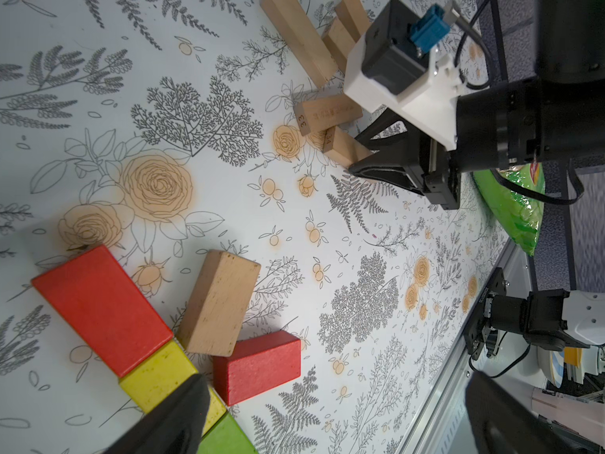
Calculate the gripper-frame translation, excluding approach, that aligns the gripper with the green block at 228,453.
Move 0.068 m left and 0.108 m down to align with the green block at 228,453.
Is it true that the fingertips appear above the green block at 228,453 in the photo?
Yes.
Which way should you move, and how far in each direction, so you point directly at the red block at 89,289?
Adjust 0.118 m left and 0.008 m up.
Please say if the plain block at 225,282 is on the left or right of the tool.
From what I can see, left.
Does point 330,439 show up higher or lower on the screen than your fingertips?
In the image, point 330,439 appears lower than the fingertips.
